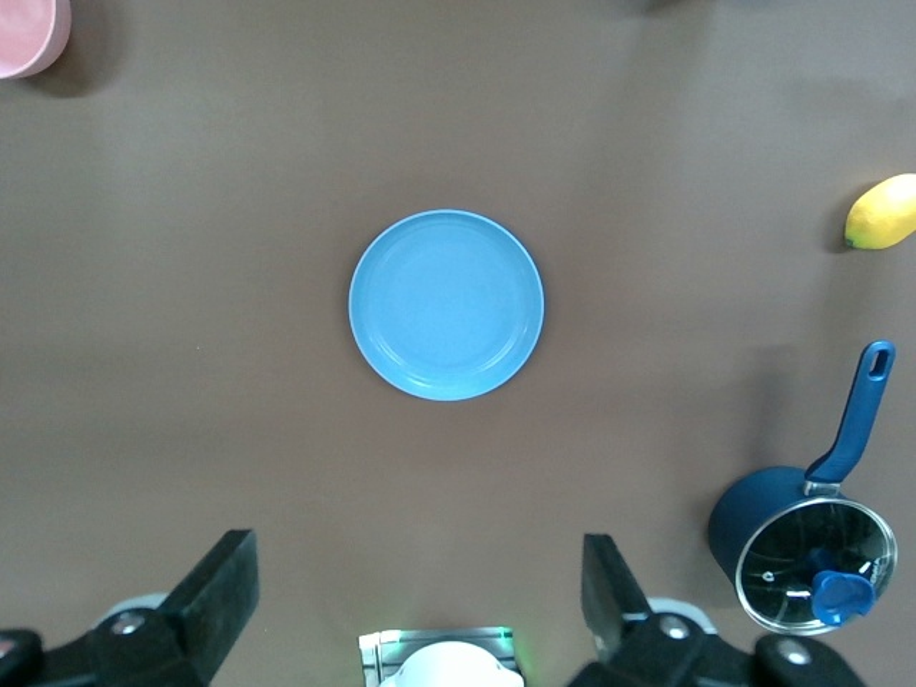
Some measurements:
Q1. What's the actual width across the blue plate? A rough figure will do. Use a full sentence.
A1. Side to side, the width of the blue plate is about 8 inches.

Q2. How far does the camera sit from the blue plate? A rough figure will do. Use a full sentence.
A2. The blue plate sits 23 inches from the camera.

